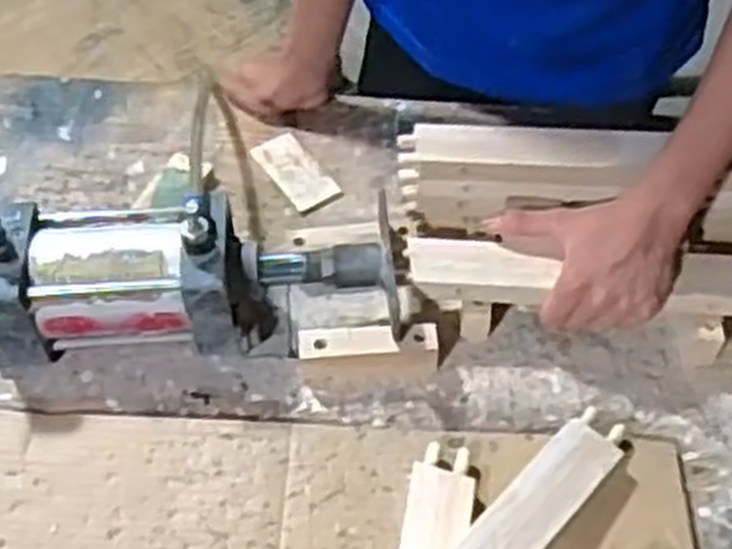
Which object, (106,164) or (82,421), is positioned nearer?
(82,421)

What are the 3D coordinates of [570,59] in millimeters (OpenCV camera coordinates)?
(179, -188, 878)

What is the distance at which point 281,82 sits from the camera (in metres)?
0.915

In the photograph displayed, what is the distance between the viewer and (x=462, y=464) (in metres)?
0.715

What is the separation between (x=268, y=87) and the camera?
0.923 m

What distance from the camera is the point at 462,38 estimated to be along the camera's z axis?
90.9 cm

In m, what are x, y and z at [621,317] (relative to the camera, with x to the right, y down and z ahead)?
(0.189, 0.032, 0.742)

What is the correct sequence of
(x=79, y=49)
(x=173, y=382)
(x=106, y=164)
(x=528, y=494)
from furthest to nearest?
(x=79, y=49), (x=106, y=164), (x=173, y=382), (x=528, y=494)

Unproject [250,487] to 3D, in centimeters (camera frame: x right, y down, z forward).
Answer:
(-8.4, 15.4, 71.7)

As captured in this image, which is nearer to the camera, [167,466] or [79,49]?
[167,466]

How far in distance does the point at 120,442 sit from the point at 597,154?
427 mm

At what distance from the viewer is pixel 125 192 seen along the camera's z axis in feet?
2.893

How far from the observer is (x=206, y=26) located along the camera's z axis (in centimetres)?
187.1

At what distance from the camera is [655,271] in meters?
0.746

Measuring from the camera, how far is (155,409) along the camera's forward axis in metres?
0.758

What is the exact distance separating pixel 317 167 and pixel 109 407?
11.44 inches

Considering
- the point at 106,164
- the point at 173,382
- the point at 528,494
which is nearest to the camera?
the point at 528,494

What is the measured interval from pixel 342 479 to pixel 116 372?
200 millimetres

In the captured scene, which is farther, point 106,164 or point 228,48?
point 228,48

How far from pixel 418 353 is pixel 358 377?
0.165 ft

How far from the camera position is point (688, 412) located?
0.763 m

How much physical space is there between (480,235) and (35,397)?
1.237 ft

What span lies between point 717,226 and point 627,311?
14.1cm
